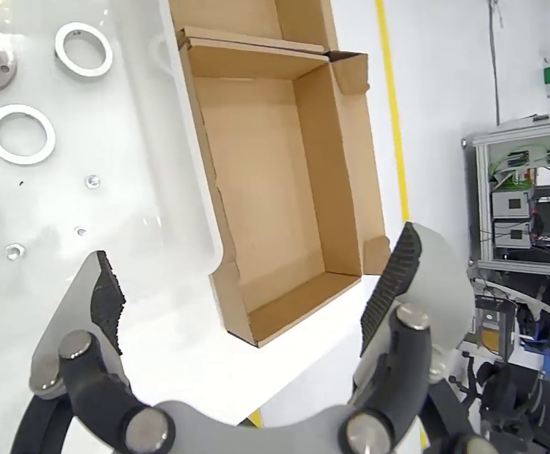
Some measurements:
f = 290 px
> please estimate depth for the point at [493, 203]
Measure in meters.
That's 2.75 metres.
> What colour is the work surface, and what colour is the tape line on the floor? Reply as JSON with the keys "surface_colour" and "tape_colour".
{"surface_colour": "white", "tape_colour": "yellow"}
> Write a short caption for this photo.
Robot gripper above a workbench with boxes
> How long would a straight line from the nut at [12, 250] to the point at [483, 41] be? Measure in meters.
approx 4.27 metres
> What's the distance to the nut at [12, 250] from the camera position? Measure in meters.
I'd say 0.23 metres.
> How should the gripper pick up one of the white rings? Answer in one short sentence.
Grip the ring gently by its outer edge and lift it straight up.
